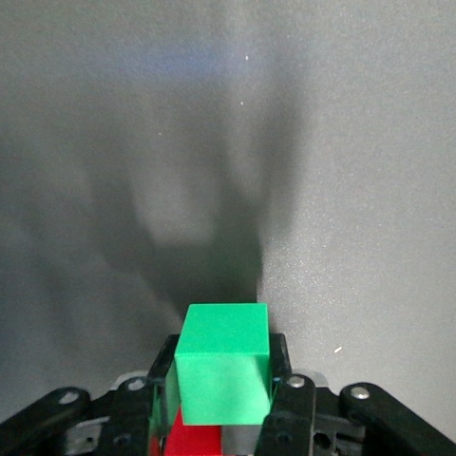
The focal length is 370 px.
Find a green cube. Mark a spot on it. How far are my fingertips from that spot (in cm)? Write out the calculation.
Where the fingertips would meet: at (226, 371), depth: about 16.4 cm
Green cube: at (222, 351), depth: about 13.5 cm
Ahead = object depth - fingertip depth = 13.5 - 16.4 = -2.9 cm
Right of the fingertips: about 0.0 cm
Down from the fingertips: about -1.8 cm
Distance = sqrt(ahead^2 + right^2 + down^2) = sqrt((-2.9)^2 + 0.0^2 + (-1.8)^2) = 3.4 cm
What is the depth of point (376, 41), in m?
0.131
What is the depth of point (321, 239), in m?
0.166
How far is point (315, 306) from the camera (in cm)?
18.2
